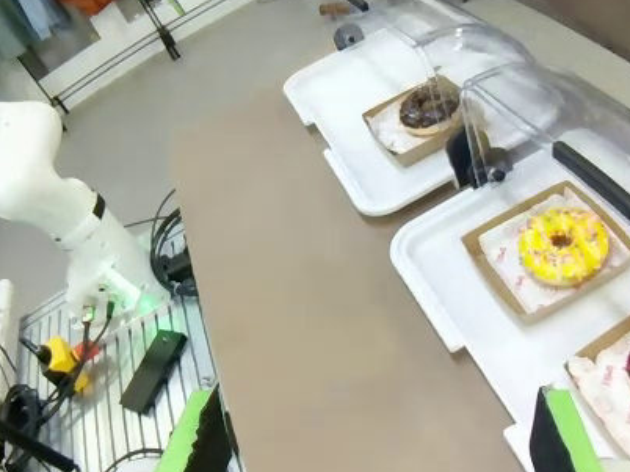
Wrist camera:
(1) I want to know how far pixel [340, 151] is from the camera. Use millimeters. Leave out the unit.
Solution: 831
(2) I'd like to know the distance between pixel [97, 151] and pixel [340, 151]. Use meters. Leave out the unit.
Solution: 3.074
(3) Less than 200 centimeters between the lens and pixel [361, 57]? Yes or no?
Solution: yes
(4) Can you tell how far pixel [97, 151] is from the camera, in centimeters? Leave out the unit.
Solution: 350.3
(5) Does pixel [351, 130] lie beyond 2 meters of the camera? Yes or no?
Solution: no
